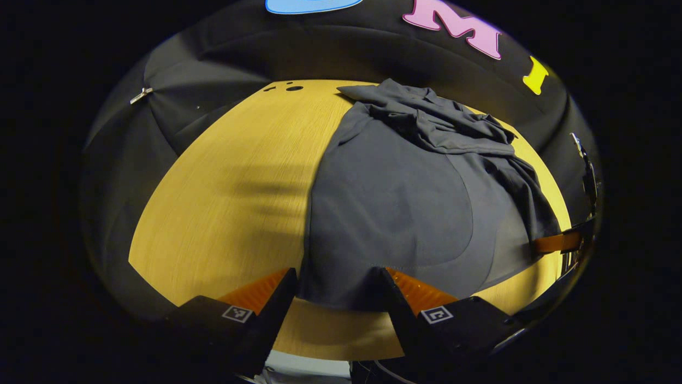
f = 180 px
From the camera's point of view, how much farther is the spot at column 445, row 134 than the spot at column 485, row 187? Round it. Answer: 0.07 m
What depth would a depth sensor at the camera report for the wooden table at pixel column 229, row 193? Round it. Answer: 0.20 m
how far away is the spot at column 212, row 229 from the camera in this shot
Round it. Answer: 0.16 m
